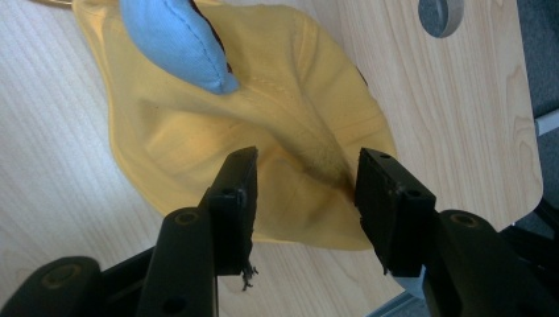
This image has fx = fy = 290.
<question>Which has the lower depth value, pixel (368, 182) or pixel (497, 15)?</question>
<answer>Of pixel (368, 182) and pixel (497, 15), the one in front from the camera's view is pixel (368, 182).</answer>
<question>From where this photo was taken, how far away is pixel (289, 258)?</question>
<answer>The camera sees pixel (289, 258) at a depth of 25.6 centimeters.</answer>
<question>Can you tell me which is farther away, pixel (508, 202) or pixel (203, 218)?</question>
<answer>Given pixel (508, 202) and pixel (203, 218), the farther one from the lens is pixel (508, 202).</answer>
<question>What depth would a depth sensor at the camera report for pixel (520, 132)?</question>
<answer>The z-distance from the camera to pixel (520, 132) is 30.4 centimeters.</answer>
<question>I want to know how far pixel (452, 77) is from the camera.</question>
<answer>Pixel (452, 77) sits 26.8 centimeters from the camera.</answer>
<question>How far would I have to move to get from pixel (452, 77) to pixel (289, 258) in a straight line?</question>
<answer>Going straight from pixel (452, 77) to pixel (289, 258) covers 22.7 centimeters.</answer>
